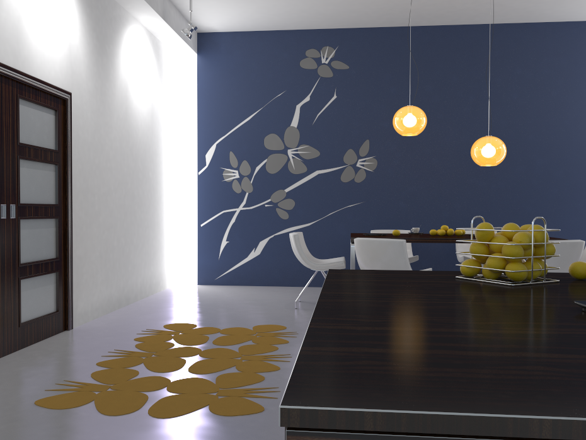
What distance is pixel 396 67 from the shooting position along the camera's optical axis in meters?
7.48

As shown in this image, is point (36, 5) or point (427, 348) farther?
point (36, 5)

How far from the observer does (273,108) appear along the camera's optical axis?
7656mm

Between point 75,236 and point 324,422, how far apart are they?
4817mm

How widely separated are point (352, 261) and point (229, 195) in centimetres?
278

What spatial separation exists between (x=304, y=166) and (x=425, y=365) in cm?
700

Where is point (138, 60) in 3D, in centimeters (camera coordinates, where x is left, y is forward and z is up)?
(177, 639, 182)

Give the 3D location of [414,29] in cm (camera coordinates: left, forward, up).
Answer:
(-161, 745, 253)

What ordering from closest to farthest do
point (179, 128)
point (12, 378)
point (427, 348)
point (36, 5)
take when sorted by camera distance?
point (427, 348)
point (12, 378)
point (36, 5)
point (179, 128)

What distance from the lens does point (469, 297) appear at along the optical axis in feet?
3.99

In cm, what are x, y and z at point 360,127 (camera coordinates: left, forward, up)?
(-91, 754, 125)

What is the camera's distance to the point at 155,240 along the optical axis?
6.97 meters

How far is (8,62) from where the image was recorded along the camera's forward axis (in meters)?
3.96

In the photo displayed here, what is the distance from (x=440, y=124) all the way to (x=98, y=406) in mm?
5839

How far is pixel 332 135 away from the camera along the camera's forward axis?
7.58 meters

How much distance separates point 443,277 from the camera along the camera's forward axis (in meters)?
1.59

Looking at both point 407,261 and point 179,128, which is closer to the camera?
point 407,261

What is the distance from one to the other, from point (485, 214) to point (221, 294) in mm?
3603

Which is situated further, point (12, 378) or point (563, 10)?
point (563, 10)

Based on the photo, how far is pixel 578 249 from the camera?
471 cm

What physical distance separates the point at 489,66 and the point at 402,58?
112 cm

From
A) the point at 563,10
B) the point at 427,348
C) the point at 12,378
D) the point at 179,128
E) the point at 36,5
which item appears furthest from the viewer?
the point at 179,128

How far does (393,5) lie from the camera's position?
22.1 feet
